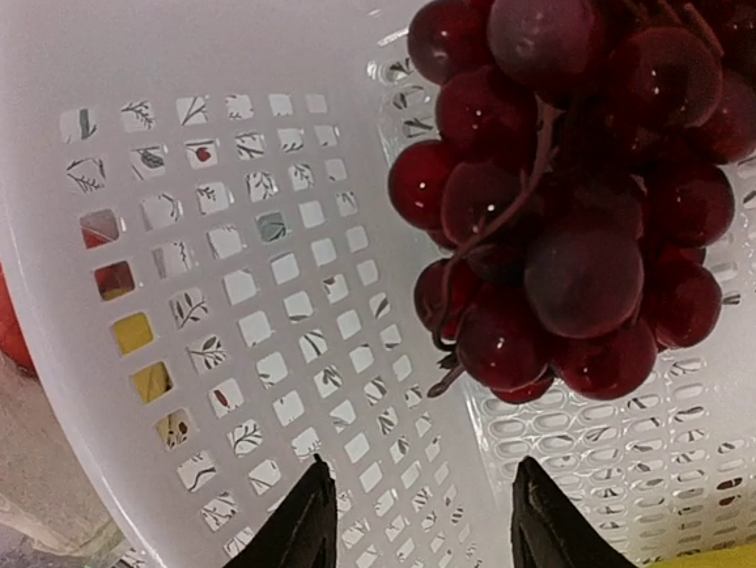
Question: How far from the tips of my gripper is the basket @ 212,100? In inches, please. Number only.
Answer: 3.9

